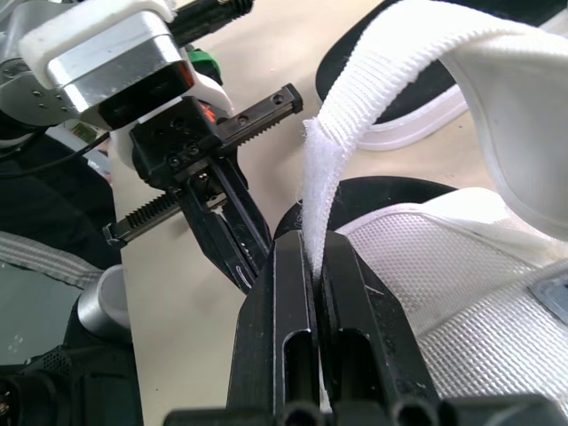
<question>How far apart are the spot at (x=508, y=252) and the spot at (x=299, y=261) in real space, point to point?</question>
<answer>7.4 centimeters</answer>
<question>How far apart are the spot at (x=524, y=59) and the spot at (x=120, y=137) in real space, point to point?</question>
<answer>15.3 centimeters</answer>
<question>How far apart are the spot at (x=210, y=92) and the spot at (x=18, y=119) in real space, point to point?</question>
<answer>13.2 centimeters</answer>
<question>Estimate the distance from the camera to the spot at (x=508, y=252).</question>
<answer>10.6 centimeters</answer>
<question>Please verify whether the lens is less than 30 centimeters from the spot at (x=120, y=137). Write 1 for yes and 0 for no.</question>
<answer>1</answer>
